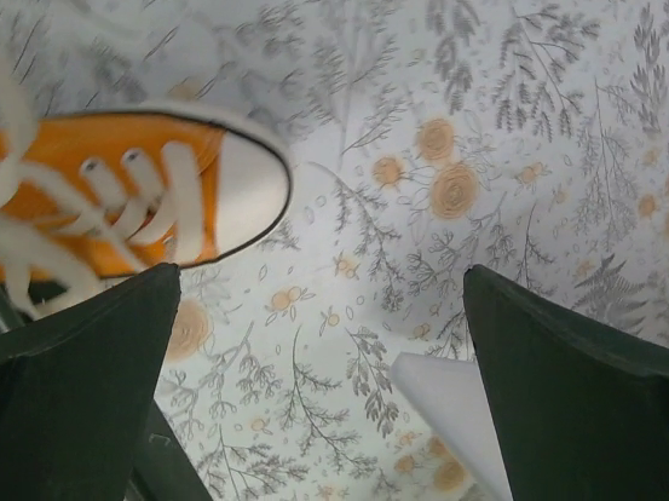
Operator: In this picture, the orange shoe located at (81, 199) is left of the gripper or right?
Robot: left
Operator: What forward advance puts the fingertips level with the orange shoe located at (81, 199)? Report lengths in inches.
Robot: 1.8
